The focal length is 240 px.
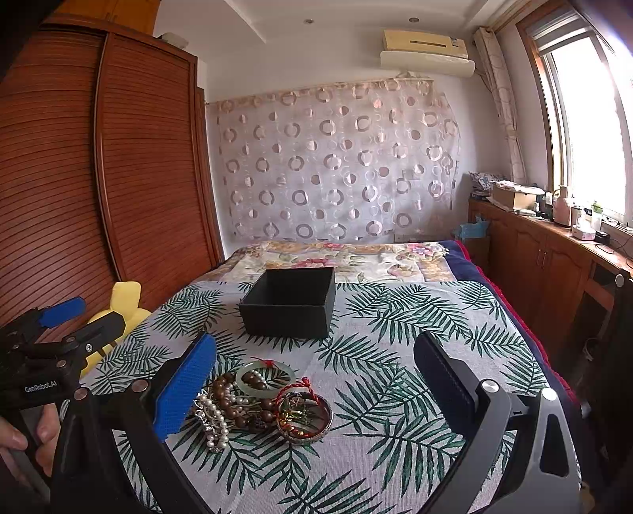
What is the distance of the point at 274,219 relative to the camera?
2.282 metres

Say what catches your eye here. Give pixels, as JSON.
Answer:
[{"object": "pearl string", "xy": [213, 425]}, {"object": "pale jade bangle", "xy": [265, 380]}]

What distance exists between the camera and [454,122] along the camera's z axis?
5.365 feet

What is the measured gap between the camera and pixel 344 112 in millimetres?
1802

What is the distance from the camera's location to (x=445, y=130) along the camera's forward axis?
1685 mm

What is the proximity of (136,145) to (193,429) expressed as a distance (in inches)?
44.70

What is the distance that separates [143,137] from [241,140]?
1365 mm

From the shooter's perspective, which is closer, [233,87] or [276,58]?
[276,58]

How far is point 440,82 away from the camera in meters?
1.510

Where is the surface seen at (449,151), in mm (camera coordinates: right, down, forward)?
(1182, -1020, 1749)

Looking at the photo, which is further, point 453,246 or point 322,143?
point 322,143

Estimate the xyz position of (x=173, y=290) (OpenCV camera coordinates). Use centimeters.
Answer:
(-72.6, 12.2, 108.6)

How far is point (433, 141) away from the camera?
5.728 feet

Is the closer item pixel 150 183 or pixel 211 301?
pixel 211 301

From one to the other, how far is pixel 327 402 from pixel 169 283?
1.116 metres

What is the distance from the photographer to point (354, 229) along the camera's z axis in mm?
2202

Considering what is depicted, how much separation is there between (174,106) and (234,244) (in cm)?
163.1

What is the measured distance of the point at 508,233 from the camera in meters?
1.278
